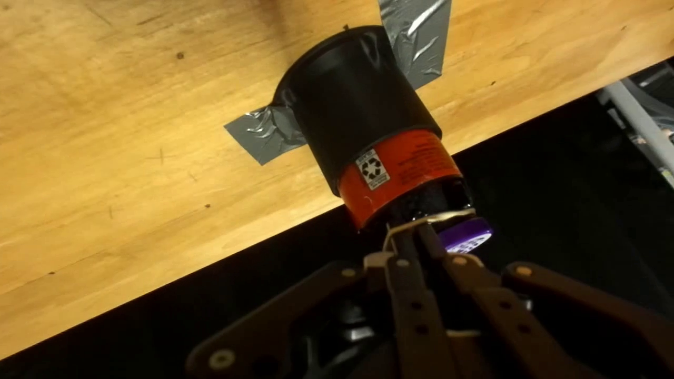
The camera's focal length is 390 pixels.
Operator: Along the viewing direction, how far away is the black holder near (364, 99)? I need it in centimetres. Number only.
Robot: 22.0
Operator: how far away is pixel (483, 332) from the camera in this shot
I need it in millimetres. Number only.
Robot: 97
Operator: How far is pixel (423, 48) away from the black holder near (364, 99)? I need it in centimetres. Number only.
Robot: 9.0
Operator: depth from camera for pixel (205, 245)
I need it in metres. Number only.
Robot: 0.411
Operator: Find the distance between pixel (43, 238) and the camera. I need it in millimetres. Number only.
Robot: 272
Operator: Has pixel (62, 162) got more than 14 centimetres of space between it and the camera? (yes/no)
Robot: yes
